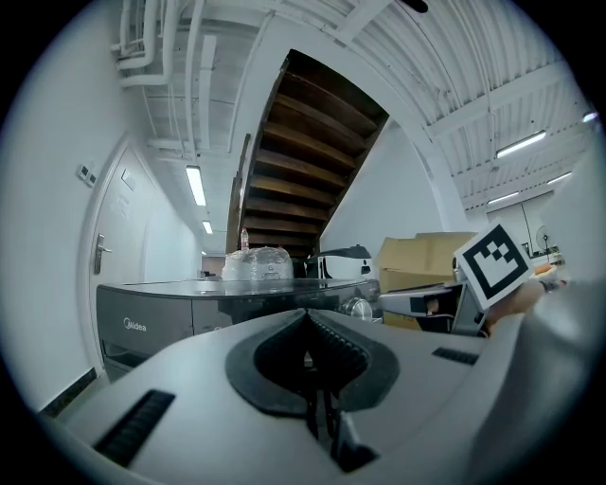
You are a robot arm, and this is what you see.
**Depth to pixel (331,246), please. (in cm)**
219.1

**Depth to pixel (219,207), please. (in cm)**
310.1

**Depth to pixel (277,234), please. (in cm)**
214.6

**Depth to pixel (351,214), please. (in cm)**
184.9

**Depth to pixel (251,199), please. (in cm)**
157.5

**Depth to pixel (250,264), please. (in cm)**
102.8

